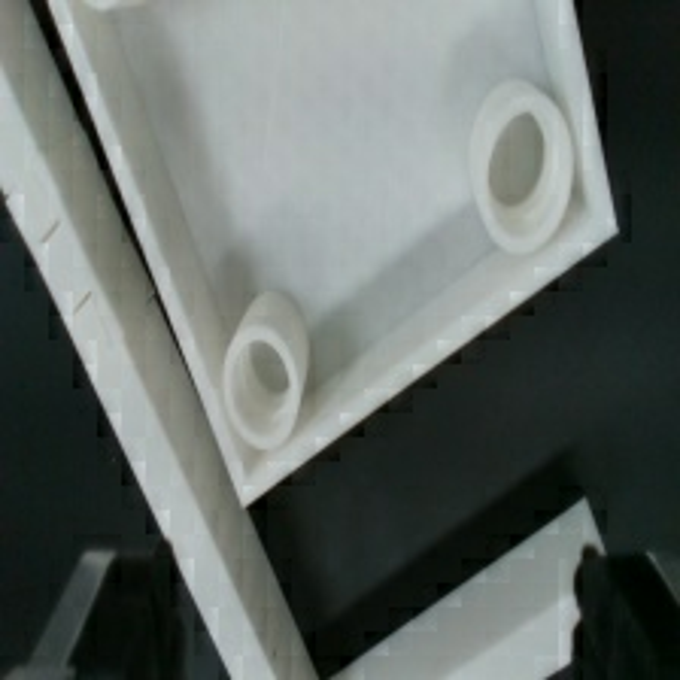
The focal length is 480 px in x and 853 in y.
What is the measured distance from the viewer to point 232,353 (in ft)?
0.650

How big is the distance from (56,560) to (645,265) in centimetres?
30.4

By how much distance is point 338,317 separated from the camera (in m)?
0.218

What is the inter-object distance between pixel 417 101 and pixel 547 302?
0.075 metres

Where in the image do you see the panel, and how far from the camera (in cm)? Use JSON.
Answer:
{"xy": [365, 214], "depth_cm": 20.7}

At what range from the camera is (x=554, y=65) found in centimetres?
17.8

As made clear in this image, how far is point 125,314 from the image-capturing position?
208 mm

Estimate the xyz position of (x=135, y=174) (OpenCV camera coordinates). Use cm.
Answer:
(-8.3, -3.6, 19.1)

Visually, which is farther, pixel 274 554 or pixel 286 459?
pixel 274 554

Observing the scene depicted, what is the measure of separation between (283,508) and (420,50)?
0.139 meters

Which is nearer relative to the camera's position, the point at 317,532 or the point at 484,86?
the point at 484,86

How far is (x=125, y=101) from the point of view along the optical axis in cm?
19.6

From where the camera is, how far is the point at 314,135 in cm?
20.2

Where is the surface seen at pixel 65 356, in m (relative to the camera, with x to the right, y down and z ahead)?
(-0.135, 0.006, 0.233)

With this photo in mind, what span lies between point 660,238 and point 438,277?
0.091 metres

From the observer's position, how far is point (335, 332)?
220mm

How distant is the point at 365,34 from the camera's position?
0.627 feet
